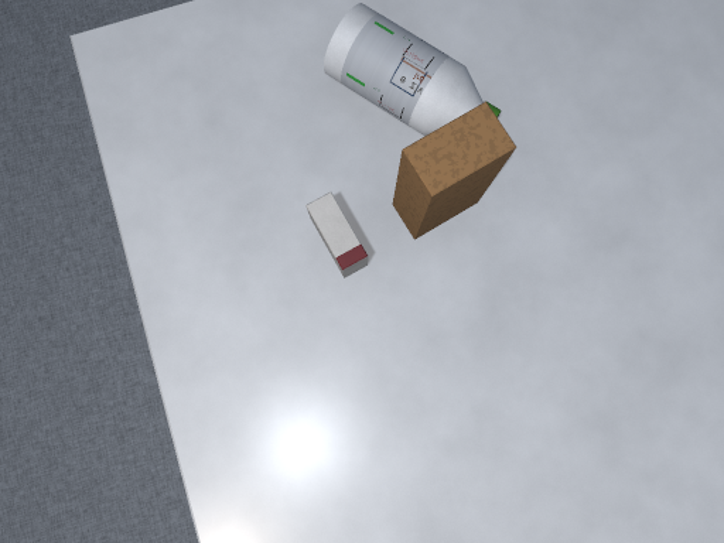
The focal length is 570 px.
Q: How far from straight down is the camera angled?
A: 9°.
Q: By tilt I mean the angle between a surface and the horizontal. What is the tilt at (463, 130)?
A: 0°.
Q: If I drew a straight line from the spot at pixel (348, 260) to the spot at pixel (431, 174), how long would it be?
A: 9.4 centimeters.
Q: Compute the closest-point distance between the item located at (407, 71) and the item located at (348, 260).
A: 7.4 centimeters.
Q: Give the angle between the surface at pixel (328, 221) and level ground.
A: 0°.
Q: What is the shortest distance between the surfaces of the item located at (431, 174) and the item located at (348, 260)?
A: 3.8 centimeters.
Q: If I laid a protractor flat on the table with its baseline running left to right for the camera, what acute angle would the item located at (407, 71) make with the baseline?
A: 34°.
